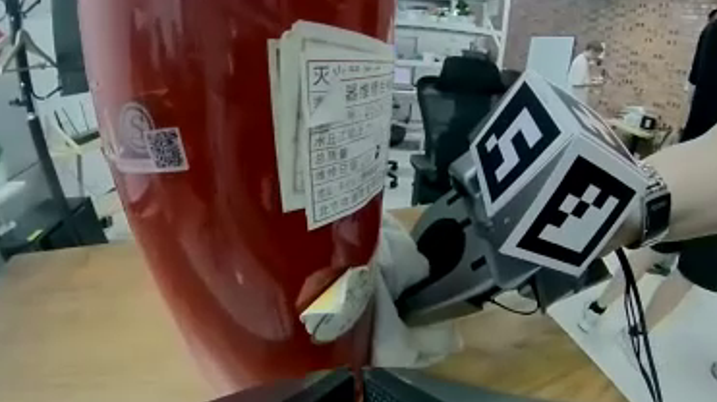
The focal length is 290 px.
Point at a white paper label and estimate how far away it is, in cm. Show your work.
Pixel: (339, 126)
Endpoints: (330, 26), (330, 223)
Size in the image = 223 - 26 = 197 px
Physical size ~ 6.3 cm
Depth = focal length * physical size / size in the image = 290 * 6.3 / 197 = 9.3 cm
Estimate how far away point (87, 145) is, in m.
1.25
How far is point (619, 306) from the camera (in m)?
0.37
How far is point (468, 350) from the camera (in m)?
0.34
